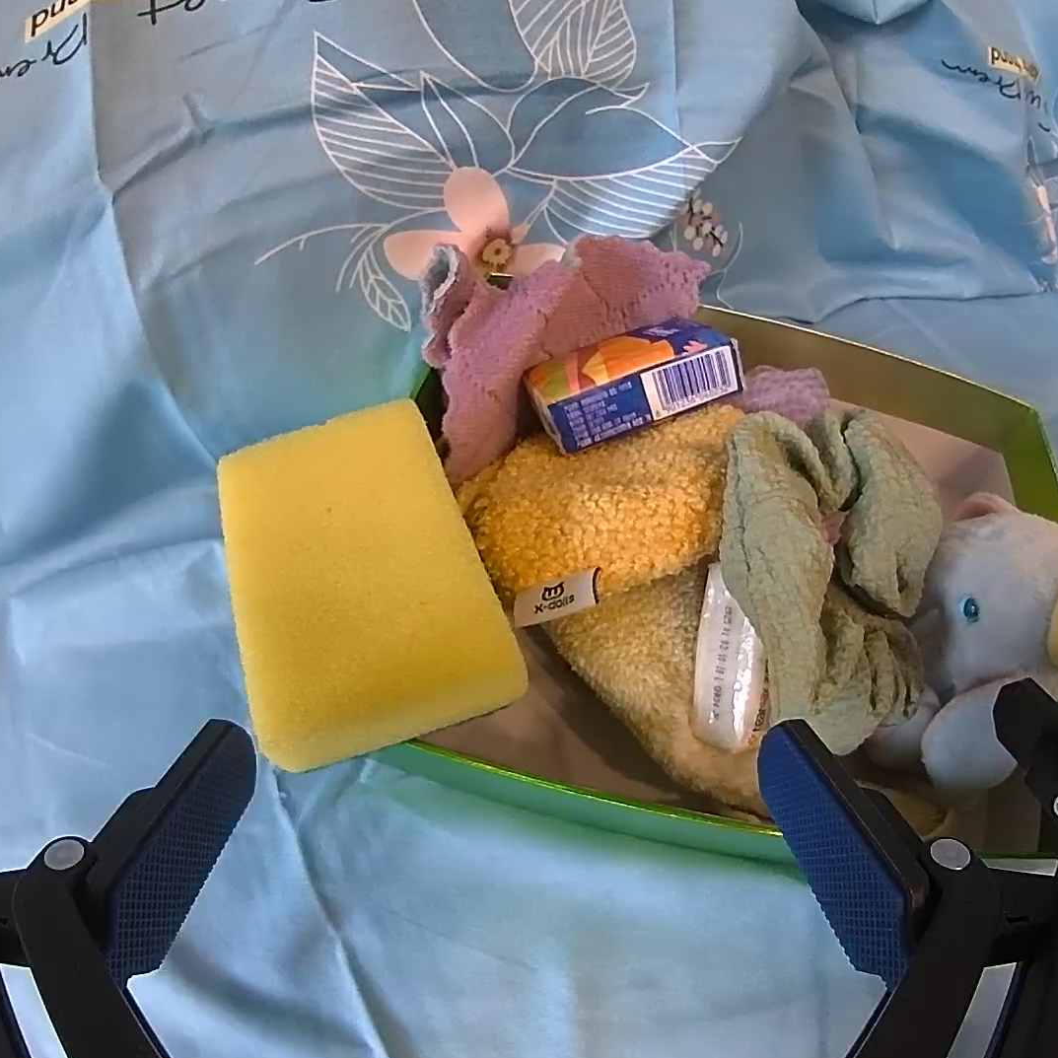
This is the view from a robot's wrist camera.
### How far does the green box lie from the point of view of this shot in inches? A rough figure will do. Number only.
5

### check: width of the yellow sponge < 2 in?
no

